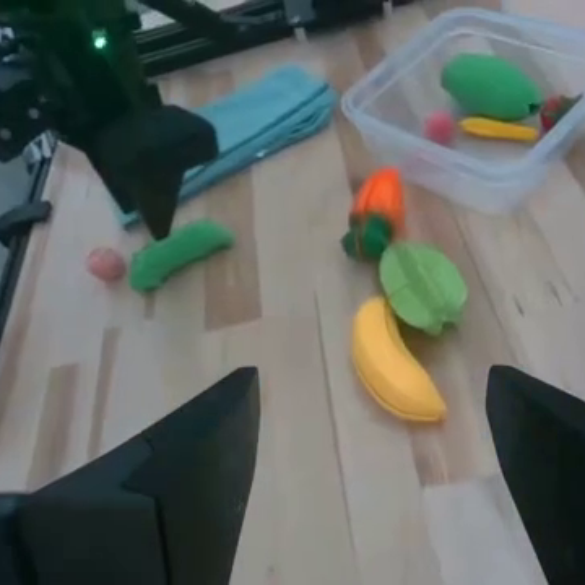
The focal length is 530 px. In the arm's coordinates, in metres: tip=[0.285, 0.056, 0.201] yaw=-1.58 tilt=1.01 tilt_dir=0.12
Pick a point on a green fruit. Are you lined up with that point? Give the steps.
Green fruit: at (421, 285)
Where the gripper would land if lowered vertically: (427, 568)
Gap right in the picture ≈ 0.015 m
Gap up in the picture ≈ 0.161 m
Picture right, in the arm's axes = (cos(yaw), sin(yaw)) = (cos(-1.58), sin(-1.58)) = (-0.009, -1.000)
Picture up, in the arm's axes = (-sin(yaw), cos(yaw)) = (1.000, -0.009)
Move = gap right * picture right + gap up * picture up = 0.015 * (-0.009, -1.000) + 0.161 * (1.000, -0.009) = (0.161, -0.016) m
Target = tip + move = (0.285, 0.056) + (0.161, -0.016) = (0.446, 0.040) m
Length of the move = sqrt(0.161^2 + (-0.016)^2) = 0.162 m
Lined up (within 0.02 m)? 0.162 >= 0.02, so no
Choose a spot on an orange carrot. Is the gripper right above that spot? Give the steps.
Orange carrot: at (374, 207)
Where the gripper would land if lowered vertically: (427, 568)
Gap right in the picture ≈ -0.012 m
Gap up in the picture ≈ 0.237 m
Picture right, in the arm's axes = (cos(yaw), sin(yaw)) = (cos(-1.58), sin(-1.58)) = (-0.009, -1.000)
Picture up, in the arm's axes = (-sin(yaw), cos(yaw)) = (1.000, -0.009)
Move = gap right * picture right + gap up * picture up = -0.012 * (-0.009, -1.000) + 0.237 * (1.000, -0.009) = (0.237, 0.010) m
Target = tip + move = (0.285, 0.056) + (0.237, 0.010) = (0.522, 0.066) m
Length of the move = sqrt(0.237^2 + 0.010^2) = 0.237 m
Lined up (within 0.02 m)? 0.237 >= 0.02, so no
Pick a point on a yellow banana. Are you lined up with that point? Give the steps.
Yellow banana: at (392, 359)
Where the gripper would land if lowered vertically: (427, 568)
Gap right in the picture ≈ -0.008 m
Gap up in the picture ≈ 0.112 m
Picture right, in the arm's axes = (cos(yaw), sin(yaw)) = (cos(-1.58), sin(-1.58)) = (-0.009, -1.000)
Picture up, in the arm's axes = (-sin(yaw), cos(yaw)) = (1.000, -0.009)
Move = gap right * picture right + gap up * picture up = -0.008 * (-0.009, -1.000) + 0.112 * (1.000, -0.009) = (0.112, 0.007) m
Target = tip + move = (0.285, 0.056) + (0.112, 0.007) = (0.397, 0.063) m
Length of the move = sqrt(0.112^2 + 0.007^2) = 0.112 m
Lined up (within 0.02 m)? 0.112 >= 0.02, so no
